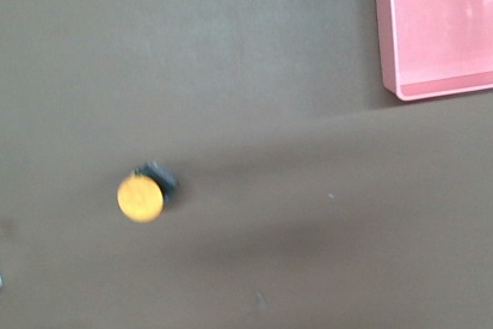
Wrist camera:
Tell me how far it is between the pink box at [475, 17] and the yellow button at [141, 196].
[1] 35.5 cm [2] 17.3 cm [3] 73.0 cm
1
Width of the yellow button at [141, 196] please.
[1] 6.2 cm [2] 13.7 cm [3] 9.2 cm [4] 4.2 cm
4
